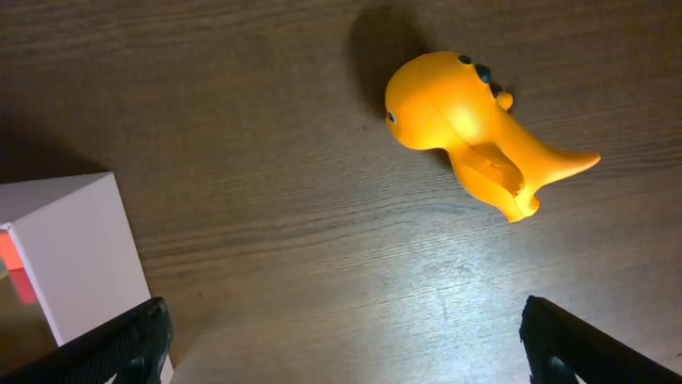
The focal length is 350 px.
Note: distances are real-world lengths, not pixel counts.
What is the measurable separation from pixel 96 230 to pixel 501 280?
0.338m

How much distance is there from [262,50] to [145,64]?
0.265ft

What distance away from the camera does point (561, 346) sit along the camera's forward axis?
0.255 ft

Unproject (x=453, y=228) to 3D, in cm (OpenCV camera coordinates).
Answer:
(10.3, 3.4, 30.8)

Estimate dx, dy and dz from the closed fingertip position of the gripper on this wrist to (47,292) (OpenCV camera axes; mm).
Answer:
(-146, 16, 77)

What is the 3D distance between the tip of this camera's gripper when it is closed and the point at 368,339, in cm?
25.9

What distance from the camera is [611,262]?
0.347 metres

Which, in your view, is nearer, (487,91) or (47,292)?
(47,292)

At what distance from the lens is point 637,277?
358 millimetres

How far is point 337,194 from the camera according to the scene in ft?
0.930

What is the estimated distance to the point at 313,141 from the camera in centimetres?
26.8

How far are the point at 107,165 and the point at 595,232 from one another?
431mm

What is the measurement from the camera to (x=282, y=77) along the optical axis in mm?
252

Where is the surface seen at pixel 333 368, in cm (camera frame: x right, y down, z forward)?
(-0.5, 17.1, 33.2)

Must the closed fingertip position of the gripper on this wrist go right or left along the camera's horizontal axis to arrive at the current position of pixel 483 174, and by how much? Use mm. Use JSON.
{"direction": "right", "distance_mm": 95}

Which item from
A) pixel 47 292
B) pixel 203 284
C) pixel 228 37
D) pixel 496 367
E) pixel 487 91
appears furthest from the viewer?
pixel 496 367

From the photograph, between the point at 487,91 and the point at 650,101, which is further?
the point at 650,101

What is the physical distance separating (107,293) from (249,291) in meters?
0.107

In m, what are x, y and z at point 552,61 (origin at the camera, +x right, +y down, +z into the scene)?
(0.173, -0.105, 0.277)

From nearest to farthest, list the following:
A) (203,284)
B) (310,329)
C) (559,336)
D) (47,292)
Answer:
(559,336), (47,292), (203,284), (310,329)

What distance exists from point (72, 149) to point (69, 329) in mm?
128

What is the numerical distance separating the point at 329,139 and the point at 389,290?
150mm

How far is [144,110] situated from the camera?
0.244 m

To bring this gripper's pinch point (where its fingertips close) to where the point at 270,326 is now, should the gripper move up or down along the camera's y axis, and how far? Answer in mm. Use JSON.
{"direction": "down", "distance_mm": 87}

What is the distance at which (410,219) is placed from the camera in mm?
299

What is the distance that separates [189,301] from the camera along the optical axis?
29.0cm

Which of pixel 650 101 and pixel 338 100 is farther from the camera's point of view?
pixel 650 101
